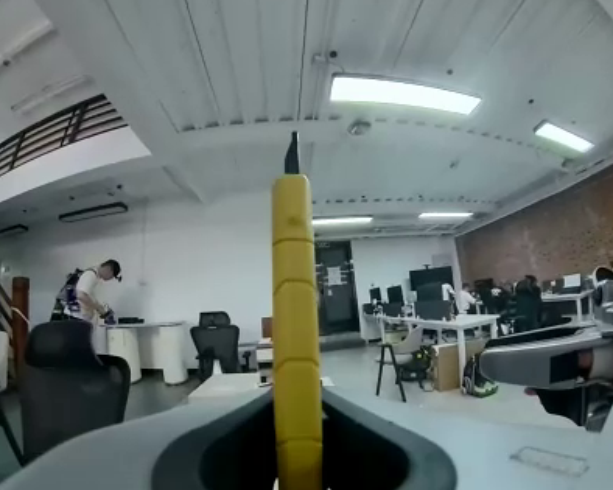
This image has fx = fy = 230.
Which is closer to where the photo was taken from, pixel (279,283) or pixel (226,276)? Pixel (279,283) is nearer the lens.
dist pixel (350,372) to pixel (125,243)? My estimate is 3.90 metres.
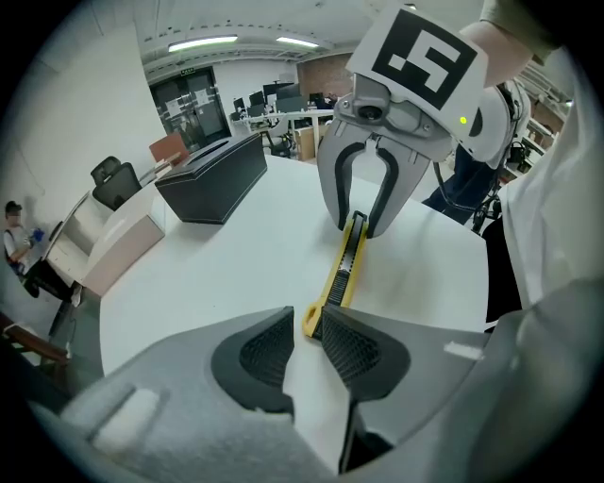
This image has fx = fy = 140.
Which is closer to where the photo was taken from, pixel (267,264) or pixel (389,305)? Pixel (389,305) is nearer the lens.
dist pixel (389,305) to pixel (267,264)? My estimate is 0.14 metres.
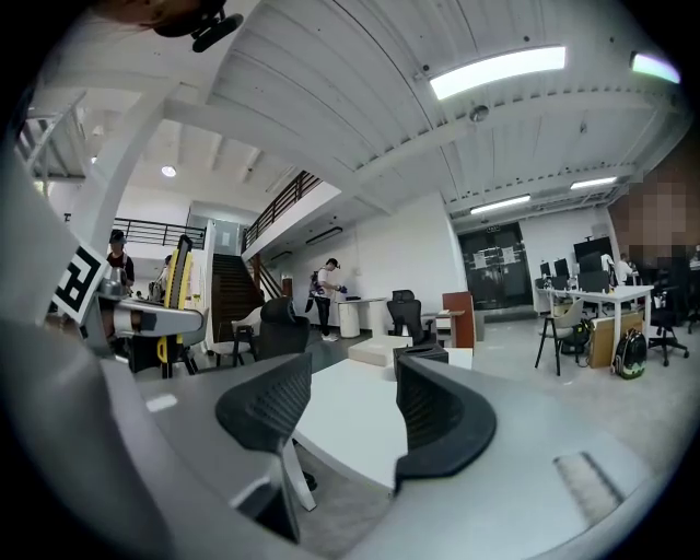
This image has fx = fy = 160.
Which is closer to where the photo was taken from, pixel (502,314) or pixel (492,182)? Pixel (492,182) is nearer the lens.
dist pixel (502,314) to pixel (253,235)? My estimate is 8.18 metres.
